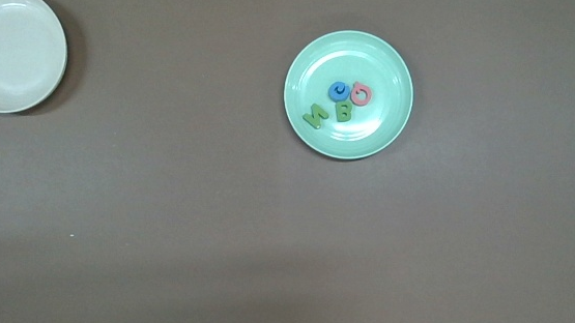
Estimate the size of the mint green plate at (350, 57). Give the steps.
Real size: about 19.7 cm
Edge pixels: (284, 95), (412, 95)
Size in the image = 412 - 284 = 128 px
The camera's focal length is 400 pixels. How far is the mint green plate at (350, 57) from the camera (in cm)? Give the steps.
Distance from the camera = focal length * real size / size in the image = 400 * 19.7 / 128 = 61.6 cm
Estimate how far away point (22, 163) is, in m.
0.655
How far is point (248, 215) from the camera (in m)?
0.642
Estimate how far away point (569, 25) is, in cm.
62.6
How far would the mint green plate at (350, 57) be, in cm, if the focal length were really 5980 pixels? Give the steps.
Distance from the camera = focal length * real size / size in the image = 5980 * 19.7 / 128 = 920.4 cm
